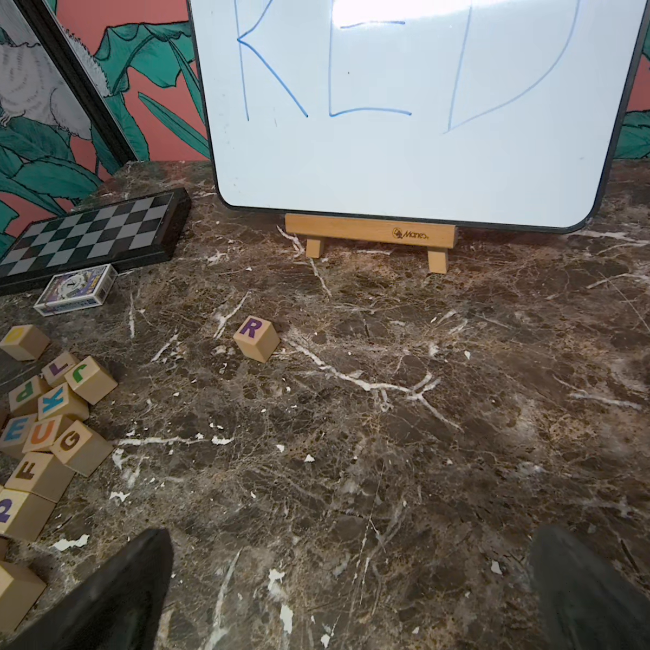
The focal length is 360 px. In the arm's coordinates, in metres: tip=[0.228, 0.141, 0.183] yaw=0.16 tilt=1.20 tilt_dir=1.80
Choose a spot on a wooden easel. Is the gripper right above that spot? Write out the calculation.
Wooden easel: pixel (433, 235)
Spot straight below the gripper: (400, 624)
Gap right in the picture ≈ 0.063 m
Gap up in the picture ≈ 0.280 m
Picture right, in the arm's axes = (cos(yaw), sin(yaw)) = (cos(0.16), sin(0.16)) = (0.987, 0.159)
Picture up, in the arm's axes = (-sin(yaw), cos(yaw)) = (-0.159, 0.987)
Move = gap right * picture right + gap up * picture up = 0.063 * (0.987, 0.159) + 0.280 * (-0.159, 0.987) = (0.018, 0.286) m
New position = tip + move = (0.228, 0.141) + (0.018, 0.286) = (0.246, 0.427) m
Length of the move = sqrt(0.018^2 + 0.286^2) = 0.287 m
Lined up (within 0.02 m)? 0.287 >= 0.02, so no
